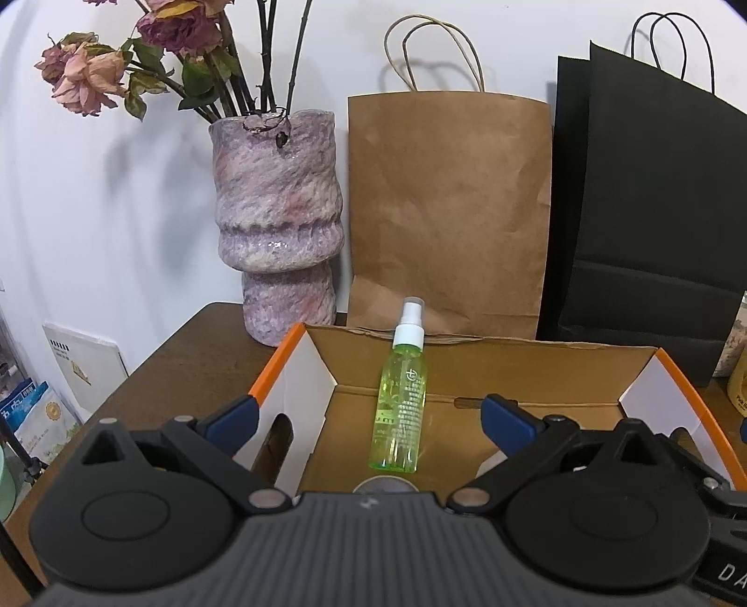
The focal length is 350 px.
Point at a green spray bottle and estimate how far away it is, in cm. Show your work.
Pixel: (401, 401)
Edges: (380, 382), (425, 387)
Span in pixels = √((425 − 380)² + (387 − 382)²) = 45 px
Real span ≈ 3.2 cm
Distance from the camera = focal length × real span ÷ span in pixels = 350 × 3.2 ÷ 45 = 24.9 cm
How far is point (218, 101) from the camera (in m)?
0.269
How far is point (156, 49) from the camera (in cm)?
23.9
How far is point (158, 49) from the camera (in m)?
0.243
